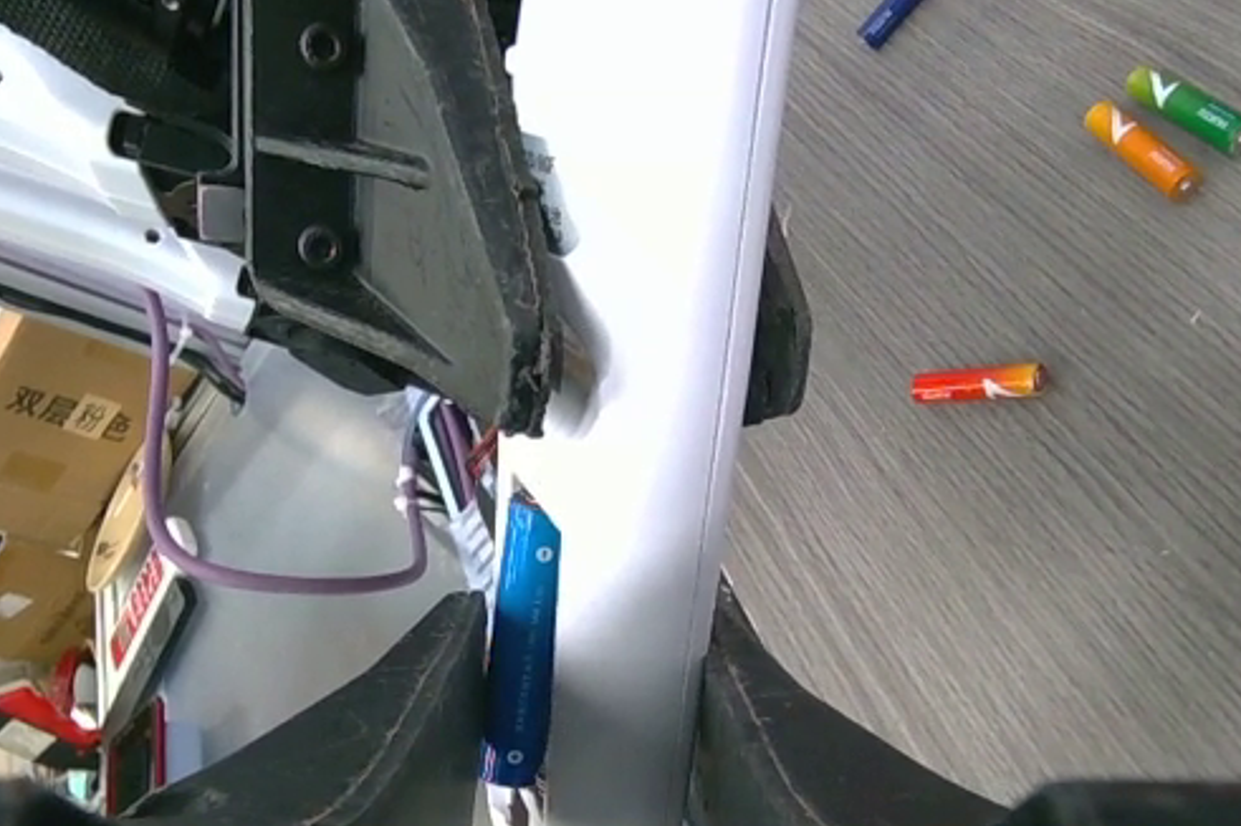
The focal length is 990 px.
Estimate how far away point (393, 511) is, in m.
0.57
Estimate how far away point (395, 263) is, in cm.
13.9
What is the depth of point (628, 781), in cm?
12.5
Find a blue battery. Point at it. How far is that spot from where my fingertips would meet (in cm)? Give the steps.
Where the fingertips would meet: pixel (586, 619), depth ≈ 14.9 cm
Blue battery: pixel (532, 562), depth ≈ 13.0 cm
Forward = object depth - fingertip depth = 13.0 - 14.9 = -1.9 cm
Right of the fingertips ≈ -0.7 cm
Down from the fingertips ≈ -1.0 cm
Distance = √(forward² + right² + down²) = √((-1.9)² + (-0.7)² + (-1.0)²) = 2.3 cm
